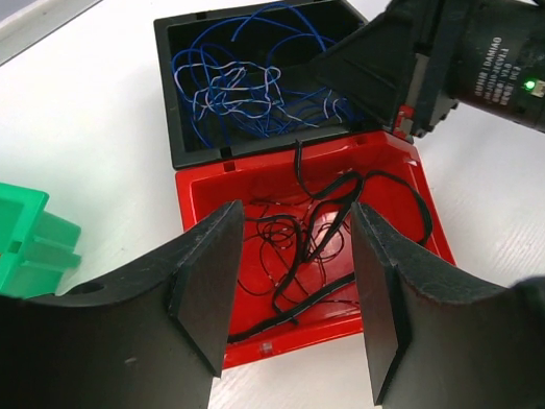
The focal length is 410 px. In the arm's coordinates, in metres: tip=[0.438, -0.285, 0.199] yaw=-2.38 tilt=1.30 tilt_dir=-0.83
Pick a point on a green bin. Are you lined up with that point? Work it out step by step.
Green bin: at (32, 241)
Where the gripper would land if it went straight down: (293, 275)
Gap right in the image ≈ -0.158 m
Gap up in the image ≈ 0.011 m
Image right, in the arm's axes = (cos(yaw), sin(yaw)) = (cos(-2.38), sin(-2.38)) = (-0.724, -0.690)
Image up, in the arm's axes = (-sin(yaw), cos(yaw)) = (0.690, -0.724)
Move = gap right · image right + gap up · image up = -0.158 · (-0.724, -0.690) + 0.011 · (0.690, -0.724) = (0.122, 0.101) m
New position = tip + move = (0.438, -0.285) + (0.122, 0.101) = (0.560, -0.184) m
Length of the move = √(0.122² + 0.101²) = 0.158 m
Lined up (within 0.02 m)? 0.158 ≥ 0.02, so no
